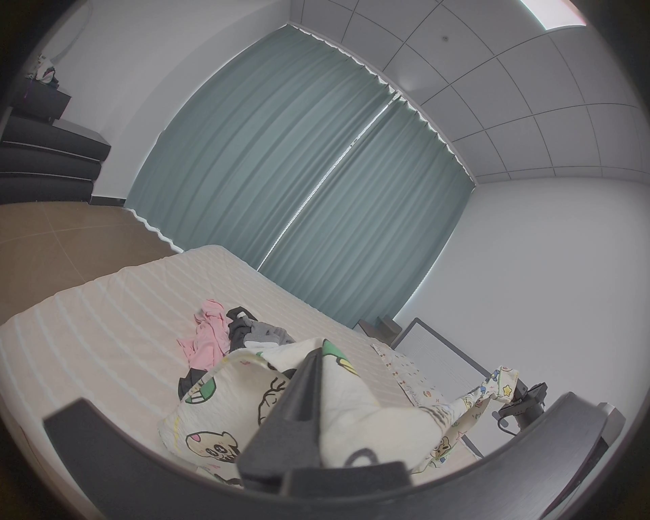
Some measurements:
Input: Need depth of point [443, 230] from the camera. [m]
Output: 1.92
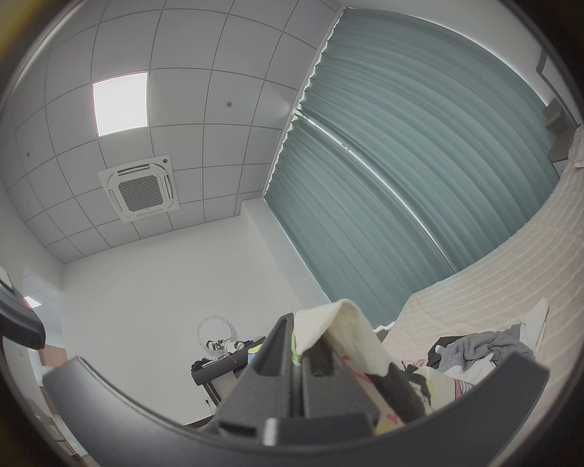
Input: Need depth of point [395, 306] from the camera. [m]
Output: 1.45
